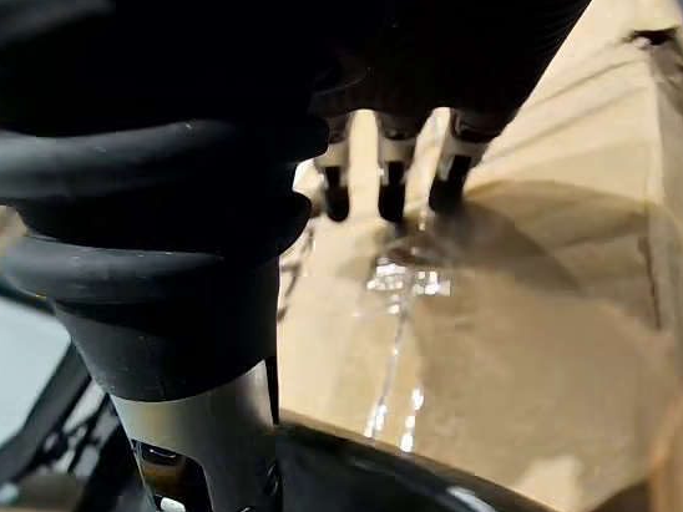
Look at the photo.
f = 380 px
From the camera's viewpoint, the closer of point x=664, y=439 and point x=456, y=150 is point x=664, y=439.
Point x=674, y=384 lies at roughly 3.7 inches from the camera.
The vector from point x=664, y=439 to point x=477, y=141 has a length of 3.7 inches.
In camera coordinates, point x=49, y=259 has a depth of 1.9 inches.
